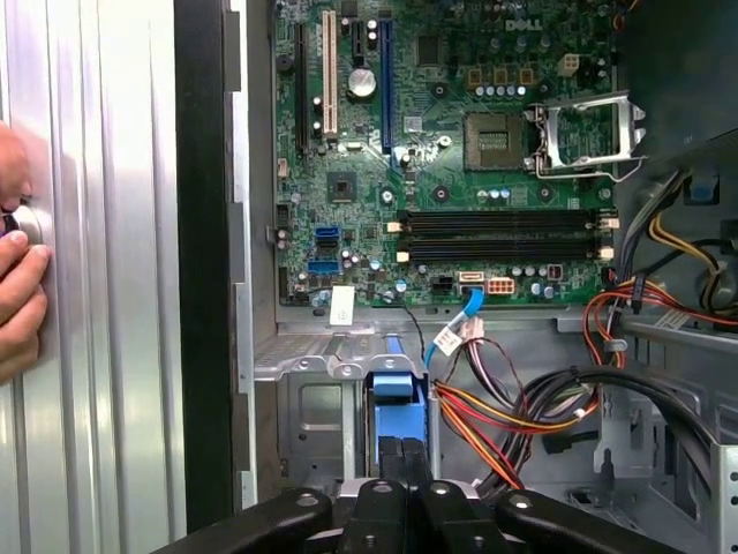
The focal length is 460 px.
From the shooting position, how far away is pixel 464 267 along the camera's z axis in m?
0.329

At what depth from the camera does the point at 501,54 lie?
0.327 meters

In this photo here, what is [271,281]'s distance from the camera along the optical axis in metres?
0.324

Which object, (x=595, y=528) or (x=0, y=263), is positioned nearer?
(x=595, y=528)

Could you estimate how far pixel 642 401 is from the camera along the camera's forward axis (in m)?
0.289

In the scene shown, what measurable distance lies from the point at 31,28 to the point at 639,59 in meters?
0.445

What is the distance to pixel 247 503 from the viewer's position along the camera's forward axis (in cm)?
18.4

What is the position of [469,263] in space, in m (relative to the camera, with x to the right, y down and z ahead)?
(0.073, -0.014, 0.329)

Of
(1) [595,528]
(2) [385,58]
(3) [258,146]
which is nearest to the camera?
(1) [595,528]

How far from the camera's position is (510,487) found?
277 millimetres

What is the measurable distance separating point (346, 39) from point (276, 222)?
0.462 feet

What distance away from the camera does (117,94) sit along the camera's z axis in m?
0.347

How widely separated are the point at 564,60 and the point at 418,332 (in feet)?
0.717

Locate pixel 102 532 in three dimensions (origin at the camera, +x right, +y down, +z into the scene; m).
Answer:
(-0.210, 0.196, 0.355)

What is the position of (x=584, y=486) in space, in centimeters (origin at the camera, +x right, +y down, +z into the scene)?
(16.6, 15.7, 34.8)

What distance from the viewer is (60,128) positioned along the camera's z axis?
0.348 m

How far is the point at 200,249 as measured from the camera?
17.6 centimetres

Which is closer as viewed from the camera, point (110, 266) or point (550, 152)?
point (550, 152)

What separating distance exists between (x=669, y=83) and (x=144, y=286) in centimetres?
38.6

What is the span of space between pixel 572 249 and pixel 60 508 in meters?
0.438

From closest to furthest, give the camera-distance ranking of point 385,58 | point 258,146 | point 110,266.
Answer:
point 258,146
point 385,58
point 110,266

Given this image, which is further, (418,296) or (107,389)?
(107,389)

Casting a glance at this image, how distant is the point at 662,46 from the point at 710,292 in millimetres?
161
